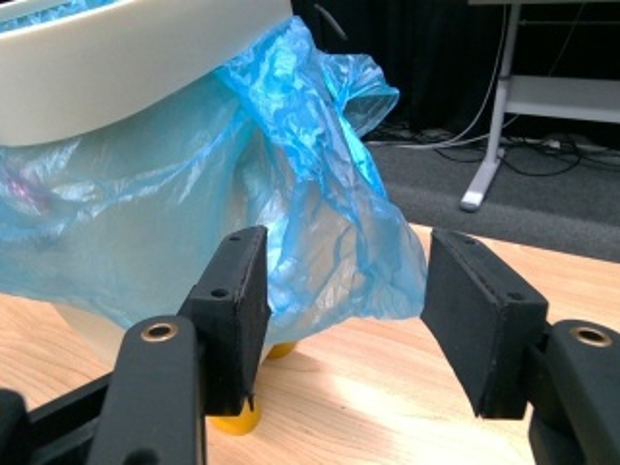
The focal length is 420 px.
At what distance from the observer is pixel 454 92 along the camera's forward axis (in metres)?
1.980

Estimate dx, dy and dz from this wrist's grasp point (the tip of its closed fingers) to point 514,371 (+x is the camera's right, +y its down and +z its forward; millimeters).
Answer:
(27, 18, -39)

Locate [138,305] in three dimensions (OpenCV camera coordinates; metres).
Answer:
(-0.075, 0.032, 0.185)

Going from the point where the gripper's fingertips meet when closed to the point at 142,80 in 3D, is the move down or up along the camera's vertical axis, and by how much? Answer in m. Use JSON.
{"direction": "up", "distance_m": 0.061}

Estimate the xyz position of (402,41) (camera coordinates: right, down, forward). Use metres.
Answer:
(0.433, -0.897, 1.970)

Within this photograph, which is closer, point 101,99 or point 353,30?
point 101,99

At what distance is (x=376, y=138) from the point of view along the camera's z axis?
216.7cm

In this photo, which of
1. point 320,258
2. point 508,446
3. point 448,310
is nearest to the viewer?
point 448,310

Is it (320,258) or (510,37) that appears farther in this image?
(510,37)

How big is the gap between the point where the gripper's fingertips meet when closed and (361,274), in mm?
66

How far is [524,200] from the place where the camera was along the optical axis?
1592mm

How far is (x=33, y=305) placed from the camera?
0.496 m

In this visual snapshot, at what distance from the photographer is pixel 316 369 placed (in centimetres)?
37.6

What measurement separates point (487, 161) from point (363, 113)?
170.2cm

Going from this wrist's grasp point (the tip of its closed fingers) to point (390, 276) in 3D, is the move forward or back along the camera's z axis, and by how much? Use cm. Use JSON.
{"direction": "forward", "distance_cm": 6.0}

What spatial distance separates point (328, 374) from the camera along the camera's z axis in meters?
0.371

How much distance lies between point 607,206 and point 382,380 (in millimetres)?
1546

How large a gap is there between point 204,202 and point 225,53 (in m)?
0.065

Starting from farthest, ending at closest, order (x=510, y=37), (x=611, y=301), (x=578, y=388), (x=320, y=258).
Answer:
1. (x=510, y=37)
2. (x=611, y=301)
3. (x=320, y=258)
4. (x=578, y=388)

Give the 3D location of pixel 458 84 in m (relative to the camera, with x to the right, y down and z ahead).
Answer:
(0.691, -0.690, 1.952)

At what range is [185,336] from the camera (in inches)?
2.60

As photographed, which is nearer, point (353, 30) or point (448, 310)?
point (448, 310)

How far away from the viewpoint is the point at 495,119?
5.509 ft

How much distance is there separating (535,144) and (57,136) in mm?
2116

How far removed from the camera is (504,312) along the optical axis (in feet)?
0.229

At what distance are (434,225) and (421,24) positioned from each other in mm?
966

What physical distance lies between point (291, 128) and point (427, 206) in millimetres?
1546
